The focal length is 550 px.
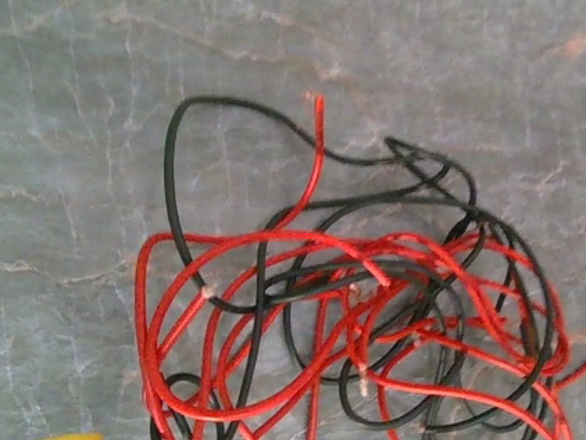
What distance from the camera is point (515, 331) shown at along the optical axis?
0.271 m

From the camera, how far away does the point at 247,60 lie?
0.245 m

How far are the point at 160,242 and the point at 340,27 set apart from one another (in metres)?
0.131

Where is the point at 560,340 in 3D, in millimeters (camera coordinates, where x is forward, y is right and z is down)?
(253, 131, 59)

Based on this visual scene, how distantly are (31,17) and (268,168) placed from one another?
0.106 meters

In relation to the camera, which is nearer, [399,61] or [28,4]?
[28,4]

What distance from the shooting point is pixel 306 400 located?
233mm

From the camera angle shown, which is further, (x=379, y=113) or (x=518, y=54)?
(x=518, y=54)

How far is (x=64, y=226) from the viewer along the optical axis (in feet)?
0.702

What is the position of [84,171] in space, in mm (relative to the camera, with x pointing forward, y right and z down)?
(219, -79, -18)

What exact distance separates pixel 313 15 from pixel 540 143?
5.54 inches

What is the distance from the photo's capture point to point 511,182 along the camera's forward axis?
28.2 cm

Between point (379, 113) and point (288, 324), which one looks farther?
point (379, 113)

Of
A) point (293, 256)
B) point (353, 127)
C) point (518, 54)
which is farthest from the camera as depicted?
point (518, 54)

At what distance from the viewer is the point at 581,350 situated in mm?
284

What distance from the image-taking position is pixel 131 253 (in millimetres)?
220

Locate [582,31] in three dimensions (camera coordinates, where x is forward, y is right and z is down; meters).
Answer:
(0.312, 0.170, -0.111)

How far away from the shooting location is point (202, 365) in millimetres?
220

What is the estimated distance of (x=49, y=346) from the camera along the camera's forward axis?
0.679 ft

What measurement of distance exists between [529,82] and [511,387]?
0.166 metres

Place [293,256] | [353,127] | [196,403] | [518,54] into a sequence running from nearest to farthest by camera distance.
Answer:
[196,403] → [293,256] → [353,127] → [518,54]

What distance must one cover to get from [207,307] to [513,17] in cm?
22.6

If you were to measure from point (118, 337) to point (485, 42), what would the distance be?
232mm
